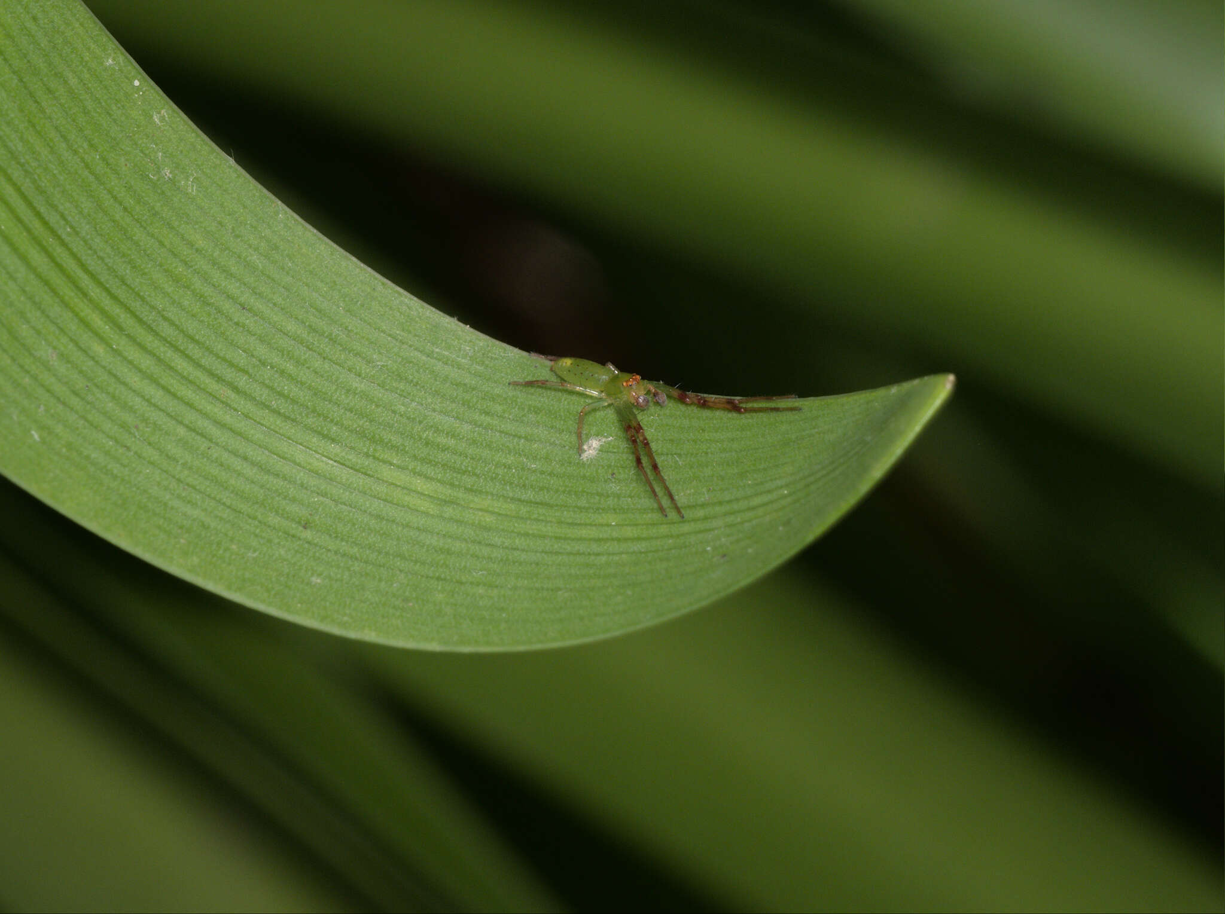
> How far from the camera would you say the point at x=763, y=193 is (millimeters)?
56 mm
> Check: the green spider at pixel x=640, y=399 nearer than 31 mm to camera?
No
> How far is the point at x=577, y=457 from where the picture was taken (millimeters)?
46 mm
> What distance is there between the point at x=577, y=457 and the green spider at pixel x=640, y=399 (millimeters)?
8 mm
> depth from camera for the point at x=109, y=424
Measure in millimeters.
39 mm
